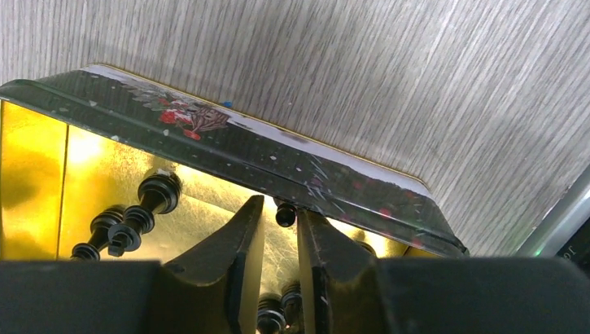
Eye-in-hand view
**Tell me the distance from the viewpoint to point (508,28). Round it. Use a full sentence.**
Along the camera's viewing axis, point (508,28) is 0.13 m out.

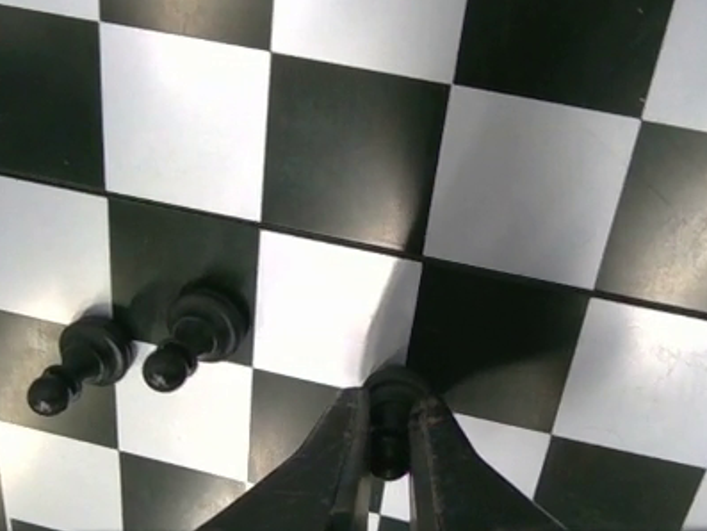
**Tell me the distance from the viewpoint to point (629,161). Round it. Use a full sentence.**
Along the camera's viewing axis, point (629,161) is 0.13 m out.

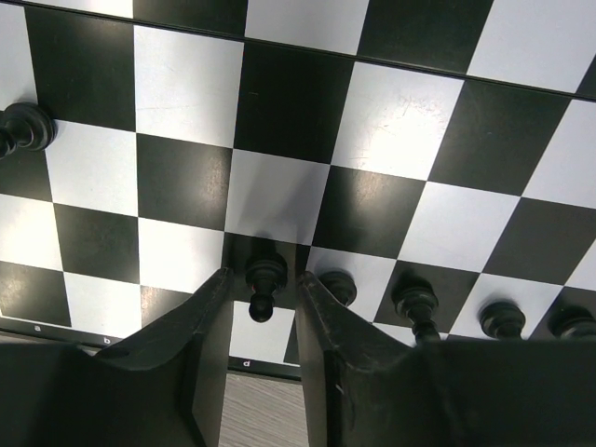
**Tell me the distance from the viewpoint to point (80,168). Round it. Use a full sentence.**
Along the camera's viewing axis, point (80,168) is 0.13 m out.

